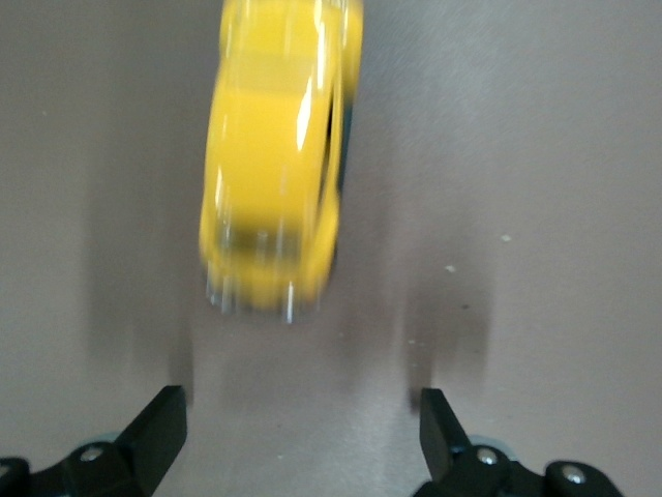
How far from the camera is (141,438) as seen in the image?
0.377 ft

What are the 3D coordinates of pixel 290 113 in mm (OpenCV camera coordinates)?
(-11, -36, 104)

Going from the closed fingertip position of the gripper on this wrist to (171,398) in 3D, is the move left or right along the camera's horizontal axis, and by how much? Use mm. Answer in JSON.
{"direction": "left", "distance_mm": 45}

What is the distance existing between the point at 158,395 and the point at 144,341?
2.5cm

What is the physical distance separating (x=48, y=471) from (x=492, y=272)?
0.150 m

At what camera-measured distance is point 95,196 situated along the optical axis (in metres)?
0.152

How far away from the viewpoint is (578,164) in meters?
0.146

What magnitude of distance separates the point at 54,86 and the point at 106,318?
0.090 metres

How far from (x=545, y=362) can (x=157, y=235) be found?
15.5 cm

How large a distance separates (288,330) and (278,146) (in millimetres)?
75

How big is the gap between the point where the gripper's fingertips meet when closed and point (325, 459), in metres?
0.024

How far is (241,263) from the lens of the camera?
113 millimetres

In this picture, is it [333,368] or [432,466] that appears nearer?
[432,466]

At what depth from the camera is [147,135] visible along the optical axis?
15.0 cm

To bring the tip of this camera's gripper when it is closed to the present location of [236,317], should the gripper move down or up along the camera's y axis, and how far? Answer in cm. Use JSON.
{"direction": "up", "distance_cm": 3.4}

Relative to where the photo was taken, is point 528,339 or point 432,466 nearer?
point 432,466

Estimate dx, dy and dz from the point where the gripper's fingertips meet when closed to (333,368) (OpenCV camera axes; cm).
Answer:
(1.1, -1.5, -1.1)

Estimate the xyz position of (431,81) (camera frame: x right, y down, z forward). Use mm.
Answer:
(36, -62, 146)

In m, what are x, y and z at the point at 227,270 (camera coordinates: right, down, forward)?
(-0.031, 0.006, 0.116)

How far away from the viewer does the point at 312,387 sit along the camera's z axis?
0.153m

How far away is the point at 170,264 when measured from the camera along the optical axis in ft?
0.499

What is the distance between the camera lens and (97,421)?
15.6 cm

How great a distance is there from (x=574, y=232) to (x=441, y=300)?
5.5 cm

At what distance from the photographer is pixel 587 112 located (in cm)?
14.5
